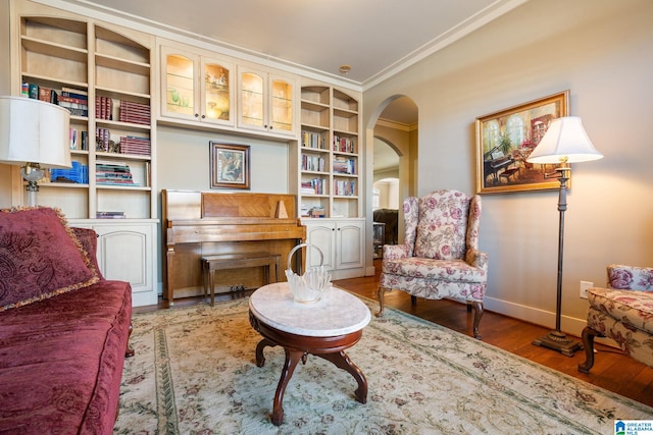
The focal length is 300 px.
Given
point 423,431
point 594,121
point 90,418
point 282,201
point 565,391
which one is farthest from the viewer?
point 282,201

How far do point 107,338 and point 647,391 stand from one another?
2.39 meters

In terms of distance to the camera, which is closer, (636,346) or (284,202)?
(636,346)

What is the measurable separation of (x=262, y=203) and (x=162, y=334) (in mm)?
1850

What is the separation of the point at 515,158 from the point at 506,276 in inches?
39.7

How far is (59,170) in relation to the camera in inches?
102

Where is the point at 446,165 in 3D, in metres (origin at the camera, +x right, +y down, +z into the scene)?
(1.23, -0.54, 3.06)

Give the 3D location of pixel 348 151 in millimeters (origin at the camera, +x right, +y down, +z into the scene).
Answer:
(311, -941, 4227)

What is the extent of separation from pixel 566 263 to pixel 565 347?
64 centimetres

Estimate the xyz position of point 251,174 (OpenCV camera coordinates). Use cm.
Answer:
(-92, -53, 366)

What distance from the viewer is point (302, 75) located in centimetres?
373

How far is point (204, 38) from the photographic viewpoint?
9.97ft

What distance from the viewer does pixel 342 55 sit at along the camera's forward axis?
11.1 feet

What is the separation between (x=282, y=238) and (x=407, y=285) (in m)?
1.53

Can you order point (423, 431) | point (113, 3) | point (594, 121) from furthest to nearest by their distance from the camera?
point (113, 3) → point (594, 121) → point (423, 431)

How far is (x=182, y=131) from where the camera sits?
10.7 ft

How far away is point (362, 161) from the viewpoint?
4.21 m

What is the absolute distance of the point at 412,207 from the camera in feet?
9.45

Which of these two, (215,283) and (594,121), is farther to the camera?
(215,283)

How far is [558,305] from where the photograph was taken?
6.47 ft

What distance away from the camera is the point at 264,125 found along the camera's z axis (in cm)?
345

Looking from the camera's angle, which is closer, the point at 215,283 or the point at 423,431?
the point at 423,431

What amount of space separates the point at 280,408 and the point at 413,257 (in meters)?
1.84
